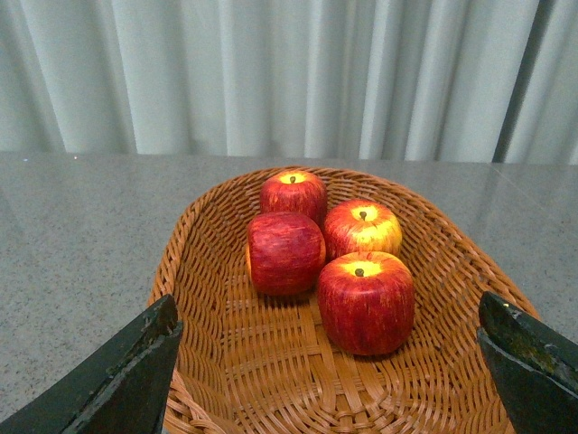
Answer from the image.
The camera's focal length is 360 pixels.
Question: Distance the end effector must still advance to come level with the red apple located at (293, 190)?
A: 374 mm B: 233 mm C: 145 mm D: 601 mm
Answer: B: 233 mm

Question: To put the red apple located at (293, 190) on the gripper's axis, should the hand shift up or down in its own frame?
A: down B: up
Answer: A: down

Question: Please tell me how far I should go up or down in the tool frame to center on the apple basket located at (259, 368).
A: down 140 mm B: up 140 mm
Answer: A: down 140 mm

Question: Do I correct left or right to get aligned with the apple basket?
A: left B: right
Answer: A: left

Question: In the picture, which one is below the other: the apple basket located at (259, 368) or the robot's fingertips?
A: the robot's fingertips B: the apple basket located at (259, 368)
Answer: B: the apple basket located at (259, 368)

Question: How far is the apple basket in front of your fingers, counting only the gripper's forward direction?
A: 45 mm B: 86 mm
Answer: B: 86 mm

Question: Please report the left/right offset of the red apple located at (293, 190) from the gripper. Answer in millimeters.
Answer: left 4 mm

